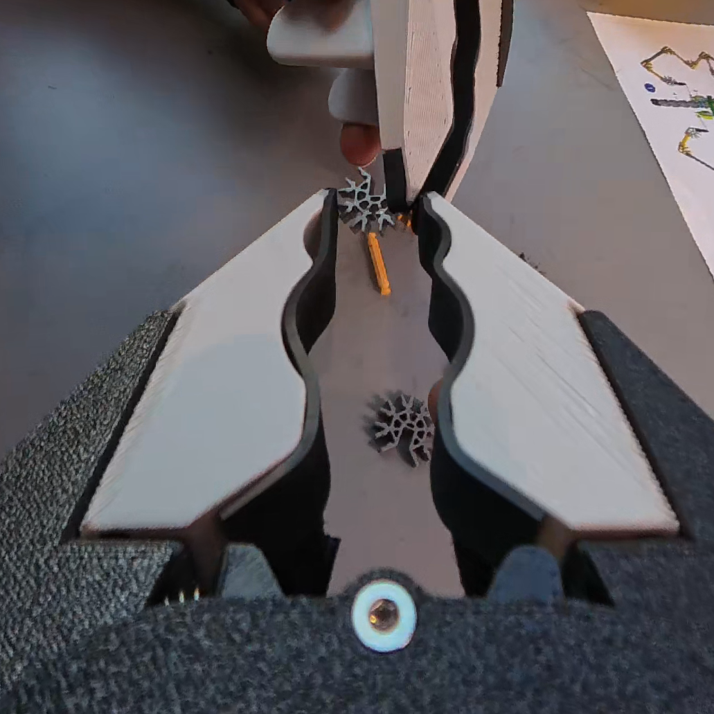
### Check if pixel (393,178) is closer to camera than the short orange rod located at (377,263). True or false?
true

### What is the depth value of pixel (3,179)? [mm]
About 191 mm.

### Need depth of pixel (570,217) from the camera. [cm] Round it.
Depth: 24 cm.

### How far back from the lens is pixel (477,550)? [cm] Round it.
Its depth is about 8 cm.

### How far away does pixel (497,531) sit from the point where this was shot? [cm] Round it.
7 cm from the camera.

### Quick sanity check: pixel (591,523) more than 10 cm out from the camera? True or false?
false

